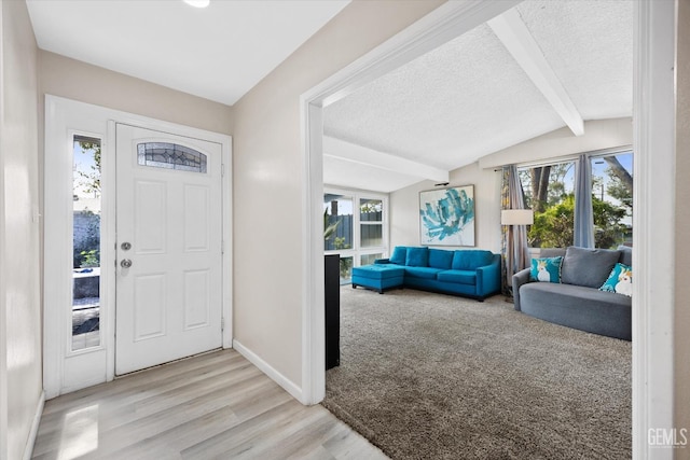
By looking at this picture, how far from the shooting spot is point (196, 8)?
1.70m

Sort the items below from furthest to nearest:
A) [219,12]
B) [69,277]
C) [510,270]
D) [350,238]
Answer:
[350,238] → [510,270] → [69,277] → [219,12]

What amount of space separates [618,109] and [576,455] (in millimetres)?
4313

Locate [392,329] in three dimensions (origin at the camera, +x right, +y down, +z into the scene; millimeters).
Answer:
(563, 1163, 3379)

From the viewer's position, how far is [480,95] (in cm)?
336

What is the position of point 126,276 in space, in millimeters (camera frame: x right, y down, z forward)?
(-1779, 378, 2348)

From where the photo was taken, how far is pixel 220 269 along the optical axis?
286 centimetres

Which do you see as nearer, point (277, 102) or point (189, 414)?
point (189, 414)

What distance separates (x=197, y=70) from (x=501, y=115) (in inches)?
146

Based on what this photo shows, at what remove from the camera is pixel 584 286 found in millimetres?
3666

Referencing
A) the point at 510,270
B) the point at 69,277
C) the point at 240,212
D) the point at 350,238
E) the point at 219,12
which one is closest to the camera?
the point at 219,12

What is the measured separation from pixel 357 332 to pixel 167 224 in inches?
87.5

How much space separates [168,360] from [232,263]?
38.8 inches

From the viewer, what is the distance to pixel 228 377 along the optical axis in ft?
7.58

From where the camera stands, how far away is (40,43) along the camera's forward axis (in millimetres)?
1987

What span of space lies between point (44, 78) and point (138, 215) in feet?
3.65

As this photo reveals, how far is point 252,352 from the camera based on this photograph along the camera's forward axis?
256 centimetres

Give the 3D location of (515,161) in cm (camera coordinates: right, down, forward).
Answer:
(299, -121, 505)

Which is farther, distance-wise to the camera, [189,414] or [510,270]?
[510,270]

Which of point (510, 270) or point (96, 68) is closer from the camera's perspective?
point (96, 68)

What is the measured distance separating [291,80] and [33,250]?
2.00 meters

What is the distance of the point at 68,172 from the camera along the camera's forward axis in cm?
212

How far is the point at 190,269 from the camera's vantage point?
267 cm
